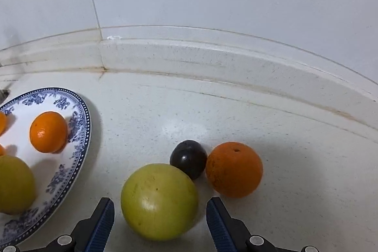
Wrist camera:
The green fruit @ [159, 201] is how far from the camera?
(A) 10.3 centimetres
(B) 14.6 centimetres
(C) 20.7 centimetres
(A) 10.3 centimetres
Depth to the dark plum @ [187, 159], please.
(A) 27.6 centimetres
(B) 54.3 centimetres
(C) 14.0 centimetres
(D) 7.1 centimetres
(C) 14.0 centimetres
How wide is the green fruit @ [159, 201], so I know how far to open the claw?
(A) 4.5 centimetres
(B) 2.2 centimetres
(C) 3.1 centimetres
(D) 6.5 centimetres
(A) 4.5 centimetres
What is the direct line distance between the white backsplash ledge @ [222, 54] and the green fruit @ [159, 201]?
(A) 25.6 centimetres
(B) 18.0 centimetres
(B) 18.0 centimetres
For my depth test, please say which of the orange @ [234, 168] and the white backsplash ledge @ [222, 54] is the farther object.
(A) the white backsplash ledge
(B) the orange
(A) the white backsplash ledge
